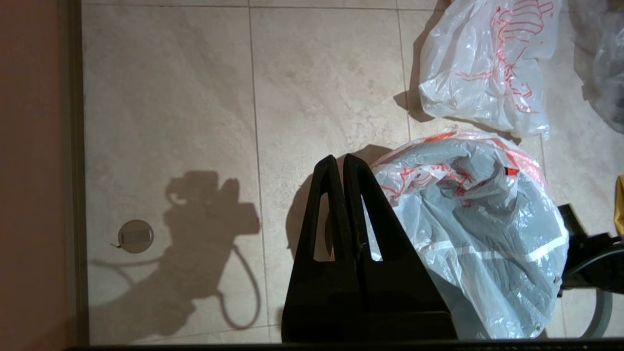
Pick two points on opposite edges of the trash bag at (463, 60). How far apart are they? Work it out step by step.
Real size ≈ 24.3 cm
Opposite edges: (420, 57), (540, 68)
Size in the image = sqrt((540 - 420)^2 + (68 - 57)^2) = 121 px
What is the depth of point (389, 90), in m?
0.660
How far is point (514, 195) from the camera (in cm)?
33.9
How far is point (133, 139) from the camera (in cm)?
58.8
